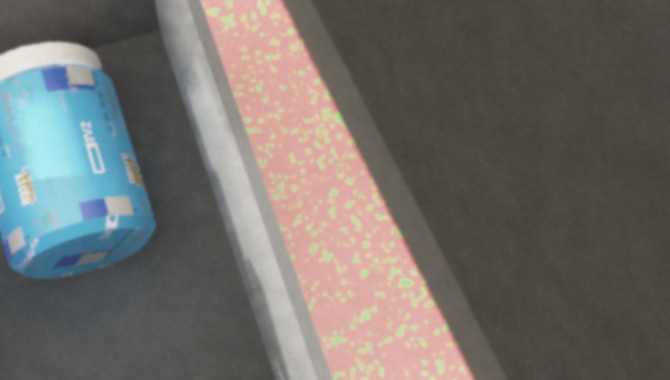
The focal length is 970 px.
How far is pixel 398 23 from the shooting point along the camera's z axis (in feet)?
4.149

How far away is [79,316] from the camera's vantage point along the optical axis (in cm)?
59.1

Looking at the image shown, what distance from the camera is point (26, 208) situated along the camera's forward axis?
1.731ft

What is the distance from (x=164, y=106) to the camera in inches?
25.17

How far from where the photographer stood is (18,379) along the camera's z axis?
0.576 metres

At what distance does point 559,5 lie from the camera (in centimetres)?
86.4

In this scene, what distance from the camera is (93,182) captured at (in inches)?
21.01

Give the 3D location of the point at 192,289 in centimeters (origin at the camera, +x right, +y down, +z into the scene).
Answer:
(-8.9, 6.2, 60.3)

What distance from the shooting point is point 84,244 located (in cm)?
54.2

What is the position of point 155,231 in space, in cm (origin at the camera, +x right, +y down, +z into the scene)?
(-11.4, 2.6, 61.2)

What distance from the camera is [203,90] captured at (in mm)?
476
